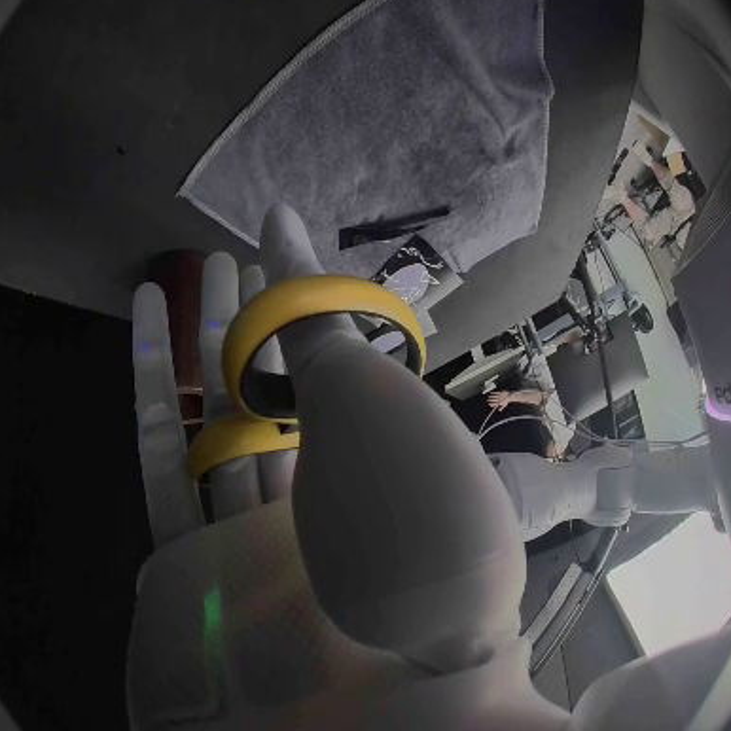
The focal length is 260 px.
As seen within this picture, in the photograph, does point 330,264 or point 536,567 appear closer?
point 330,264

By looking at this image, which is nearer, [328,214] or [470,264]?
[328,214]

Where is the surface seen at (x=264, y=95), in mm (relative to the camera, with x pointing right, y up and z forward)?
(-61, 137, 117)

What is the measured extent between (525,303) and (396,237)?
1.631 feet

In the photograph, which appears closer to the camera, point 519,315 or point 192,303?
point 192,303

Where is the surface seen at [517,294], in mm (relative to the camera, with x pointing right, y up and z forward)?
(352, 131, 521)

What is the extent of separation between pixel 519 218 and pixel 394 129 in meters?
0.23

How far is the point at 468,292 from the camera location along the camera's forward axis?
0.44 m

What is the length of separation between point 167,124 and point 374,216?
18.9 centimetres

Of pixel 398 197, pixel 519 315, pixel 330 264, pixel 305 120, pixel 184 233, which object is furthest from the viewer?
pixel 519 315

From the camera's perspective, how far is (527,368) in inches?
61.37

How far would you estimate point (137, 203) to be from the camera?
0.13 meters

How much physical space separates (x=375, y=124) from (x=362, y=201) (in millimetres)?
64

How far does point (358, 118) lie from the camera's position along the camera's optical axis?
152 mm

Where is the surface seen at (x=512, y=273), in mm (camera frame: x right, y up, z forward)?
(280, 139, 428)

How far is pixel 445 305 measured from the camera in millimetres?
452

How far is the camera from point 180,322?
16.6cm

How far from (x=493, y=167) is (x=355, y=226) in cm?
15.6

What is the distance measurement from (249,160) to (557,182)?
14.45 inches

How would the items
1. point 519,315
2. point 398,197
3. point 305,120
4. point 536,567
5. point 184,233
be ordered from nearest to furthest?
point 305,120 → point 184,233 → point 398,197 → point 519,315 → point 536,567

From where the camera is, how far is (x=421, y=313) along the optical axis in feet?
1.44

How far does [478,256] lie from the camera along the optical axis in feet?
1.14

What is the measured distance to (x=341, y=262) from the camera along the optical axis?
27.6 centimetres
